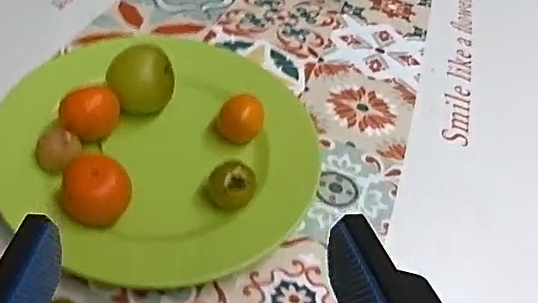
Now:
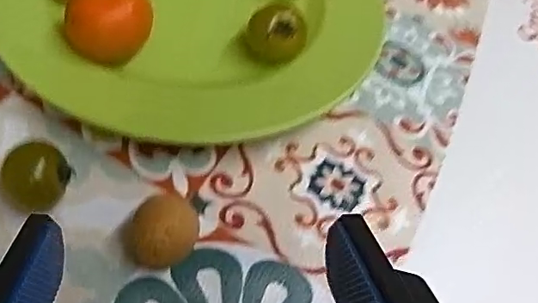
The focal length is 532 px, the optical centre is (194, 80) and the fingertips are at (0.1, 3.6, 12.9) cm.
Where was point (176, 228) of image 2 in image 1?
out of view
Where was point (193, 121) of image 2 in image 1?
[175, 267]
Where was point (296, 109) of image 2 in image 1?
[255, 247]
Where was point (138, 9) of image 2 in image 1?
[120, 181]
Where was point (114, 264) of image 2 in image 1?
out of view
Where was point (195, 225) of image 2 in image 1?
out of view
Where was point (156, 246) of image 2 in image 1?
out of view
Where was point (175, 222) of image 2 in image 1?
out of view
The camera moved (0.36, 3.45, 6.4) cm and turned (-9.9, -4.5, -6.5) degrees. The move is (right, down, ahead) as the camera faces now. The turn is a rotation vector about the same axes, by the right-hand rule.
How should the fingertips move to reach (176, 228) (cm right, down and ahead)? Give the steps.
Match in image 1: out of view, so can't triangulate
Estimated depth ≈ 18.3 cm
Right of the camera = (x − centre x) × depth ÷ focal length = (176 − 194) × 18.3 ÷ 532 = -0.6 cm
Down from the camera = (y − centre y) × depth ÷ focal length = (228 − 80) × 18.3 ÷ 532 = 5.1 cm
Offset = (right, down, depth) − fingertips = (-0.6, 5.1, 18.3) − (0.1, 3.6, 12.9) = (-0.7, 1.5, 5.4) cm
Between the fingers? no
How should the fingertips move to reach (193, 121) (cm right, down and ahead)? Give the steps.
Match in image 1: (175, 267)
Lens distortion: too large to triangulate
Estimated depth ≈ 21.8 cm
Right of the camera = (x − centre x) × depth ÷ focal length = (193 − 194) × 21.8 ÷ 532 = 0.0 cm
Down from the camera = (y − centre y) × depth ÷ focal length = (121 − 80) × 21.8 ÷ 532 = 1.7 cm
Offset = (right, down, depth) − fingertips = (0.0, 1.7, 21.8) − (0.1, 3.6, 12.9) = (-0.1, -1.9, 8.9) cm
Between the fingers? no
